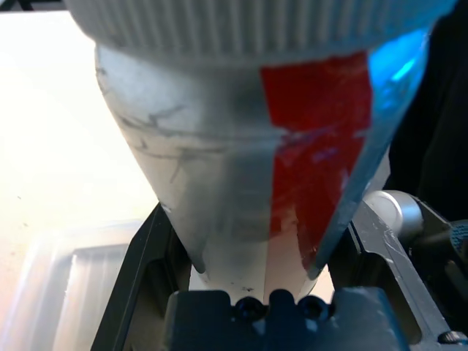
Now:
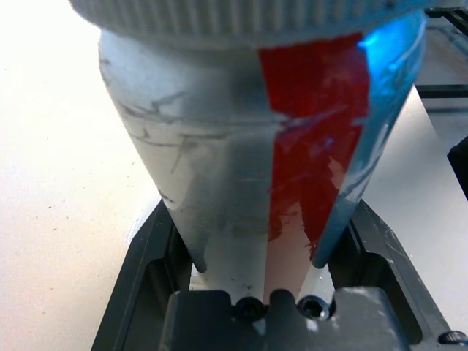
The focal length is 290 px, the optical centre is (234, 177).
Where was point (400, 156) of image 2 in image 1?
hidden
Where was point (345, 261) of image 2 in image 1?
on the gripper
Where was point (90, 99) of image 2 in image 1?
out of view
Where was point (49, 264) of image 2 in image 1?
out of view
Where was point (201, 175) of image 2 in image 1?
moved
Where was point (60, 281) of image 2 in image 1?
out of view
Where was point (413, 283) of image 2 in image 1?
on the gripper
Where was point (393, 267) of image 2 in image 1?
on the gripper
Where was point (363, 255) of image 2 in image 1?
on the gripper
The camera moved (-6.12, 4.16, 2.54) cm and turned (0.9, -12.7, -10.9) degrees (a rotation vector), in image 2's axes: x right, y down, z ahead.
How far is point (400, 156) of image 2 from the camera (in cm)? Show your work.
Match in image 1: hidden, so can't triangulate
Depth by eye ≈ 29.1 cm
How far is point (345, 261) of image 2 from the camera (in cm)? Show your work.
Match in image 1: it moves with the camera, so can't triangulate
Depth by eye ≈ 9.2 cm
